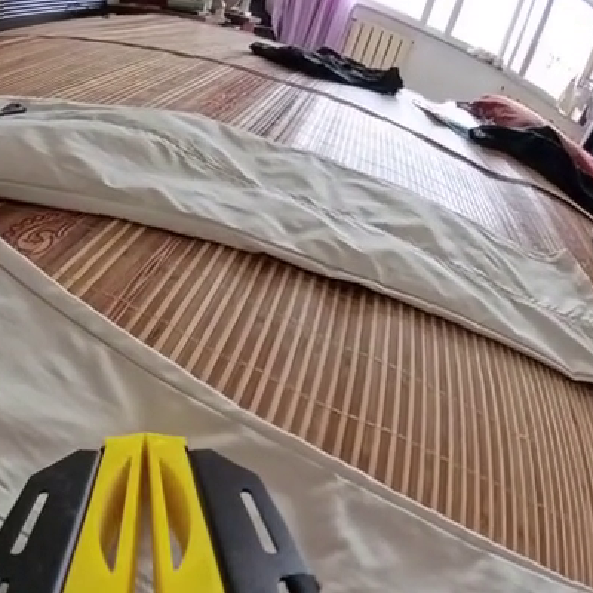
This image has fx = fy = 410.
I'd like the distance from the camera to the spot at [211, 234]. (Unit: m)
0.30
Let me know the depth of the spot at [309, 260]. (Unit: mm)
314
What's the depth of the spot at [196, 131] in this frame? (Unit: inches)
16
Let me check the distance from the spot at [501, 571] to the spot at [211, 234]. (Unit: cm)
28
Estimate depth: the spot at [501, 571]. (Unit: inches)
7
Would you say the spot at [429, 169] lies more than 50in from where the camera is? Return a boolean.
False
